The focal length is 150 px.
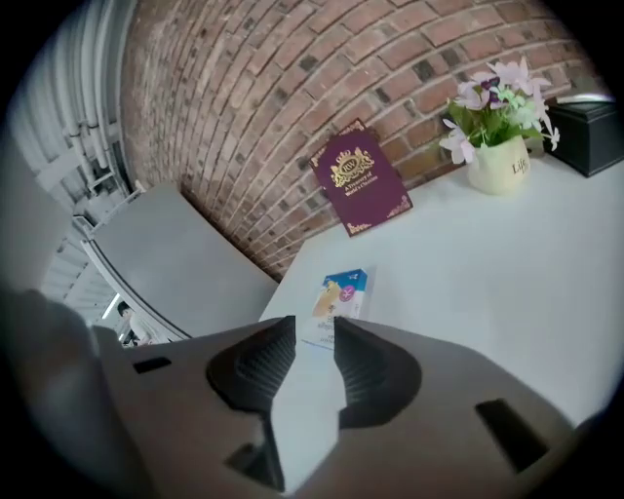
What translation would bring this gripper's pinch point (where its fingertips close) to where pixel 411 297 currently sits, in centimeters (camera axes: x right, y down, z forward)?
(14.2, 2.1, 6.7)

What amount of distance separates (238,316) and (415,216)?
82.0 centimetres

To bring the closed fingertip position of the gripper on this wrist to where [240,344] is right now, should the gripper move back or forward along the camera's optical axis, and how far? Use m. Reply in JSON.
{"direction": "back", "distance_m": 0.050}

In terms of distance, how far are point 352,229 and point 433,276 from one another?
7.90 inches

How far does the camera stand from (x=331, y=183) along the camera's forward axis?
1.082 feet

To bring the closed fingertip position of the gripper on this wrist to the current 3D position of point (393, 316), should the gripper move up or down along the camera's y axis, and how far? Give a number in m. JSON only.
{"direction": "down", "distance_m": 0.047}

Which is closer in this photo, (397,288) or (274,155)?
(397,288)

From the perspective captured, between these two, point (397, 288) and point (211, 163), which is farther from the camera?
point (211, 163)

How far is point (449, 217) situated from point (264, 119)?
50.6 cm

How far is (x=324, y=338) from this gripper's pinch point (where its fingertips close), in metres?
0.134

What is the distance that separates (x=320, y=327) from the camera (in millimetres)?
220

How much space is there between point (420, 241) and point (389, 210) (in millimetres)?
94

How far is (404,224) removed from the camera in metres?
0.274

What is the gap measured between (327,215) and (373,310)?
36.1 cm

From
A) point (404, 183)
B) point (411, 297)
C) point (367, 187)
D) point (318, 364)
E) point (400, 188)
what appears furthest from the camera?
point (404, 183)

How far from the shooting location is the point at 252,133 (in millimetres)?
371

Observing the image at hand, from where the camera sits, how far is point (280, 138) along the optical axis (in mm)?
365

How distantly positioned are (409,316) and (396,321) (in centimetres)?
1.9

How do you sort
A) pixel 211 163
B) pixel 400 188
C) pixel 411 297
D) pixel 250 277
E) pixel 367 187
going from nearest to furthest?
pixel 411 297
pixel 400 188
pixel 367 187
pixel 211 163
pixel 250 277

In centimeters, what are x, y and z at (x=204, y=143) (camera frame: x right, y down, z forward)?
(-43.7, -40.1, 43.7)

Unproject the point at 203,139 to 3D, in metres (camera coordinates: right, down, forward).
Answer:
(-0.436, -0.412, 0.426)

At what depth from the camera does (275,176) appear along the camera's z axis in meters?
0.460

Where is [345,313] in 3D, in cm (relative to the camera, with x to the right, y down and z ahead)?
(4.8, 10.5, 20.6)

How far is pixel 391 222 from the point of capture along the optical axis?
1.001 feet

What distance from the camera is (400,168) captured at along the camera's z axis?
0.315 meters

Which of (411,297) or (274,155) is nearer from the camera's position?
(411,297)

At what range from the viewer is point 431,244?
0.201m
